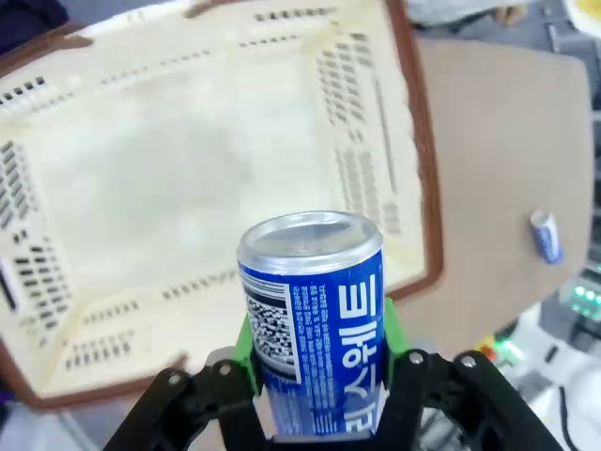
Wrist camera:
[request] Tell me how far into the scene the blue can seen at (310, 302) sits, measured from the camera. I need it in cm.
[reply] 9.9
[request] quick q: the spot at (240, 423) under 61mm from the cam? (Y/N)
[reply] N
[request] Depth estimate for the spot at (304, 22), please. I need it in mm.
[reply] 267
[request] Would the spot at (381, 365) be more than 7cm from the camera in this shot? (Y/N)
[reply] Y
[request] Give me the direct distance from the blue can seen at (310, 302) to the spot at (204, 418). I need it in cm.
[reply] 5.2
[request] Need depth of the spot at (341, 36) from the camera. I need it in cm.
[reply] 29.5
